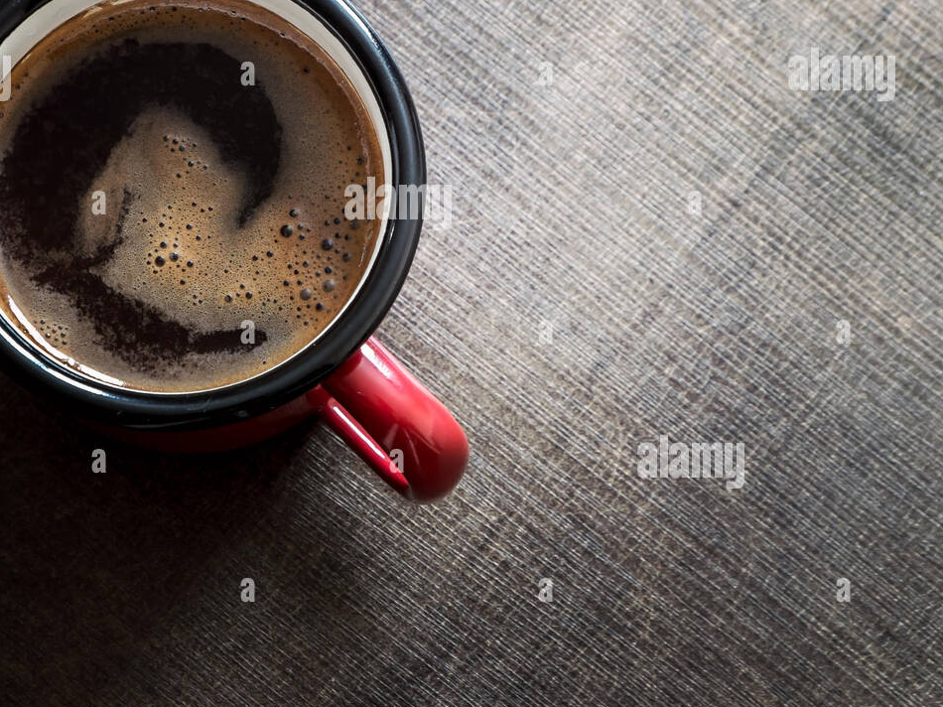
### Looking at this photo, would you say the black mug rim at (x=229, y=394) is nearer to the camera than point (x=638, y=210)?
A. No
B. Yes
B

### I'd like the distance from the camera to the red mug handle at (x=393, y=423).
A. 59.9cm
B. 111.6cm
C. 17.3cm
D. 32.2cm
D

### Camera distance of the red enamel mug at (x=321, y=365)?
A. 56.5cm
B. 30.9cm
B

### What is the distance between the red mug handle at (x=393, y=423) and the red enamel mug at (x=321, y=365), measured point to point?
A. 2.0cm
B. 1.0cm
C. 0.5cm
A

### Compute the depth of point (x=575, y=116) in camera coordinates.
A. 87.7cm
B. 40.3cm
B

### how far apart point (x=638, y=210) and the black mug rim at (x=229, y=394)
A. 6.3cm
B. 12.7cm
B

